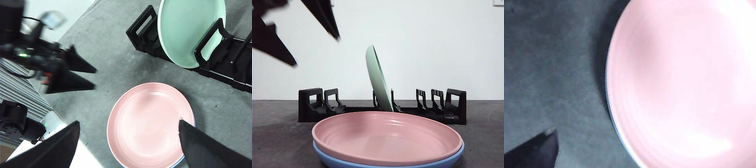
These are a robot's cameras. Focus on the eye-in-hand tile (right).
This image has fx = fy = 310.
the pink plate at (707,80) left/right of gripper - right
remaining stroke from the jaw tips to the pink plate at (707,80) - 0.160 m
